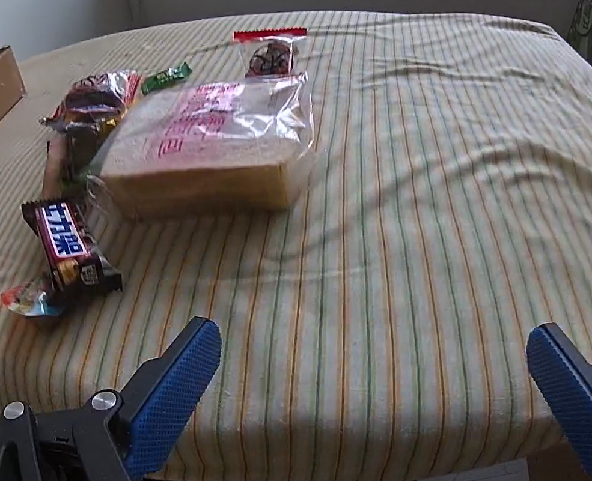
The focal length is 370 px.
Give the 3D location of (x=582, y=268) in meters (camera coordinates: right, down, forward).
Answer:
(0.141, 0.017, 0.144)

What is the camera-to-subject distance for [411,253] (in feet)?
0.54

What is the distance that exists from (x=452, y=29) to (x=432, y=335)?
0.33 m

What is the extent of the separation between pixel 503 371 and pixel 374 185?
4.46 inches

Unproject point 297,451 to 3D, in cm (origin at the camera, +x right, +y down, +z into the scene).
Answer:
(-0.3, 8.0, 12.4)

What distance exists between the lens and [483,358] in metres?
0.13

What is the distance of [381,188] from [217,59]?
0.20m

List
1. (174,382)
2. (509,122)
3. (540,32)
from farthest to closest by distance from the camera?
(540,32) > (509,122) > (174,382)

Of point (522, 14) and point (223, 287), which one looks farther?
point (522, 14)

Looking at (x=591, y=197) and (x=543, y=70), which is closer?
(x=591, y=197)

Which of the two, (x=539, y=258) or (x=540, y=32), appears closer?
(x=539, y=258)

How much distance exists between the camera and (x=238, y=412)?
0.421 feet

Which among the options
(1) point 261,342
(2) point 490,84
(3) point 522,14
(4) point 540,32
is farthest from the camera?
(3) point 522,14

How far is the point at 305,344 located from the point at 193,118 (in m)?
0.12

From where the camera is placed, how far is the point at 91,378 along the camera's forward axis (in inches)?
5.37

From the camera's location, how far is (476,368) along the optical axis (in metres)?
0.13

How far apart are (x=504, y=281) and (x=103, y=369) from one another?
0.600ft

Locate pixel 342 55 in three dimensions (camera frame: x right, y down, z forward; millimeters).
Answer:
(34, -155, 281)

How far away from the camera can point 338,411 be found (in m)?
0.12

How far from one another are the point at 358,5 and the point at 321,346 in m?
0.77

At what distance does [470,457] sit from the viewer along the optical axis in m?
0.12

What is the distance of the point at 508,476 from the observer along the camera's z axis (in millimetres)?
601

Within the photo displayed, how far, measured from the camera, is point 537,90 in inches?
9.52
